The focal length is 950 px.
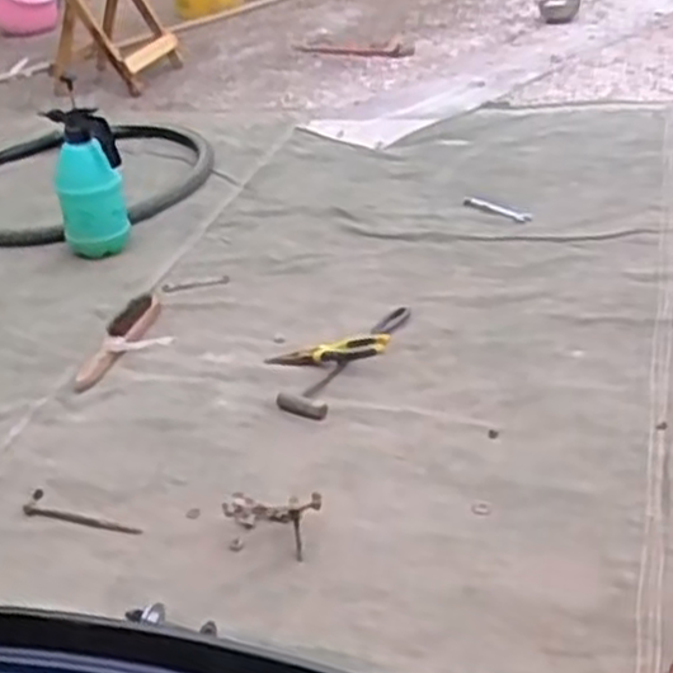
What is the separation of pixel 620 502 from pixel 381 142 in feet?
4.298

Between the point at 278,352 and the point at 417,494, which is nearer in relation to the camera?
the point at 417,494

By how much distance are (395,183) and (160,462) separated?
95.1 centimetres

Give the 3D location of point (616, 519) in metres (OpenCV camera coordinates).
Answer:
(0.315, 0.207, 1.069)

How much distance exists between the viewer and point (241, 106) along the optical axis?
259.1 centimetres

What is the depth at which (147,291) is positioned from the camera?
170.5 centimetres

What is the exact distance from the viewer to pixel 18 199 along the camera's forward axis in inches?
82.12

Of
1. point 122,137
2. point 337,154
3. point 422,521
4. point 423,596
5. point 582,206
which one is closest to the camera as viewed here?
point 423,596

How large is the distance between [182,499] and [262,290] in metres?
0.572

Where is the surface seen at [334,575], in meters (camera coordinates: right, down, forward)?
(-0.002, 0.261, 1.031)

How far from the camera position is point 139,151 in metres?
2.308

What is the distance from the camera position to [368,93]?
257.7 cm

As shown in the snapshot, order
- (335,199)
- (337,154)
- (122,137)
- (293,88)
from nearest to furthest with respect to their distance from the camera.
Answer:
(335,199) → (337,154) → (122,137) → (293,88)

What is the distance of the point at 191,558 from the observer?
1.101 m

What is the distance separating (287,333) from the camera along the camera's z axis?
157.7 centimetres

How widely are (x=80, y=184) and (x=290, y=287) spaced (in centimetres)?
46.7

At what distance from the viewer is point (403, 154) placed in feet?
6.945

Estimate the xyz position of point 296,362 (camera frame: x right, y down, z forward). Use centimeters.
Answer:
(-6.3, 4.1, 148.4)

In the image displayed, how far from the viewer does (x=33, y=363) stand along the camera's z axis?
152.4 centimetres

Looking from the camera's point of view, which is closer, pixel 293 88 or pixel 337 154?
pixel 337 154

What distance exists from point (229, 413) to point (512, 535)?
1.395 feet

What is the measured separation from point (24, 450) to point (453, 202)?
948 millimetres

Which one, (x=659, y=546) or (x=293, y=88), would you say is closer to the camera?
(x=659, y=546)
